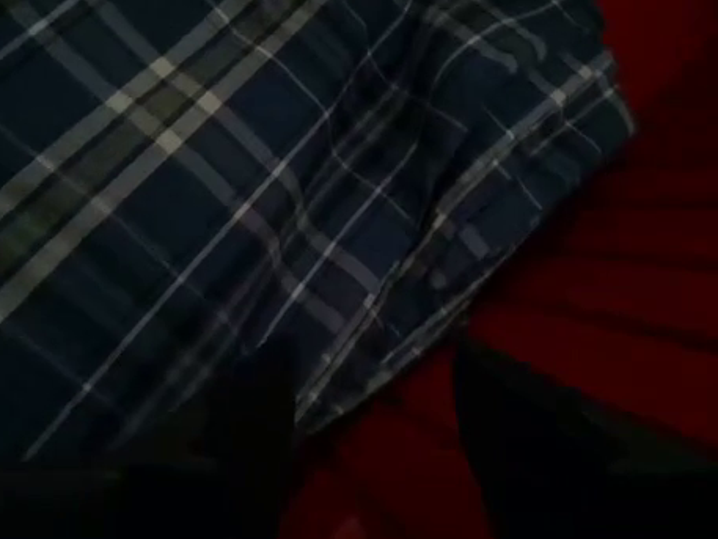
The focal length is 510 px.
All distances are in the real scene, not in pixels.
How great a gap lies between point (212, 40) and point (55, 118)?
59 millimetres

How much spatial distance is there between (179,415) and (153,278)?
3.79 inches

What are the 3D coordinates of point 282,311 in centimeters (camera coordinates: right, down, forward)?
(-2.8, 1.5, 18.5)

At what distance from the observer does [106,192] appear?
154 mm

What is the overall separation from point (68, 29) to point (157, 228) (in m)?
0.067

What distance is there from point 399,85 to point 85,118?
0.123 metres

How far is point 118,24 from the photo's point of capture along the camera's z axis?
15.9 centimetres

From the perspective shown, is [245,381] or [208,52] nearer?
[245,381]

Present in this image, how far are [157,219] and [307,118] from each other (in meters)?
0.065

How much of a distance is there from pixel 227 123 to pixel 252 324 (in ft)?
0.231

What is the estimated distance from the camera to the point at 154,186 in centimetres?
15.9

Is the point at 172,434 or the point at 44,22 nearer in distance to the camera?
the point at 172,434

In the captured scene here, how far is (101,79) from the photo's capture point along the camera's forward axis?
0.157m

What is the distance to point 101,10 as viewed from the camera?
15.7 cm

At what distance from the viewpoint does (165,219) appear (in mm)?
159

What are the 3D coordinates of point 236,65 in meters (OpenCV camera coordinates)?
(-0.043, -0.072, 0.177)

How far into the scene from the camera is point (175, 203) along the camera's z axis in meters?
0.161

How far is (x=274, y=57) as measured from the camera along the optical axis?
18.3 centimetres

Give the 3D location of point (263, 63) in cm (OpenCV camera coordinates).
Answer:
(-3.5, -7.4, 18.1)

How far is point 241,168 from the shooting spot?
172 mm

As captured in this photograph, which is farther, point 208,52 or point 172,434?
point 208,52
